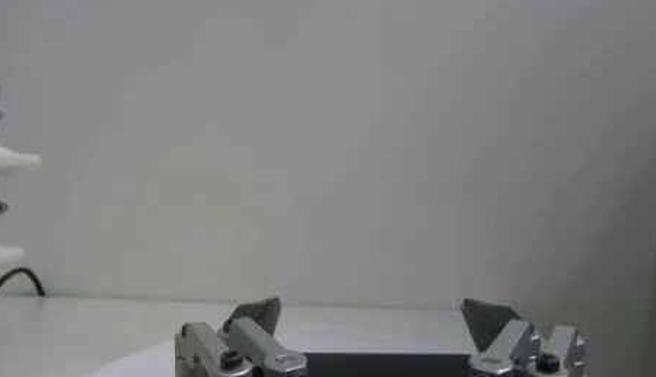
> Compute the depth of the spot at pixel (x=388, y=124) in camera coordinates. Use centimetres.
61.4 centimeters
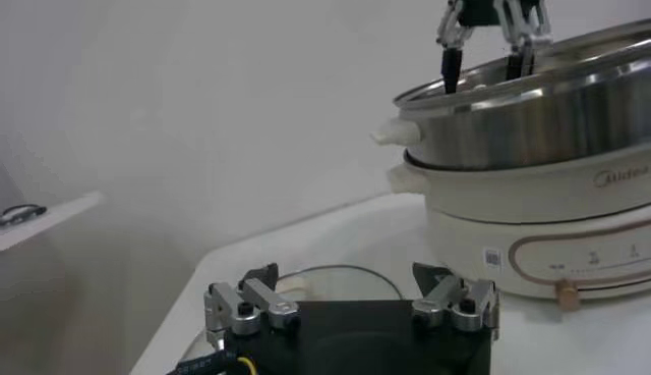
> Compute the depth of the spot at pixel (x=180, y=90) in camera coordinates. Use centimetres.
66.5 centimeters
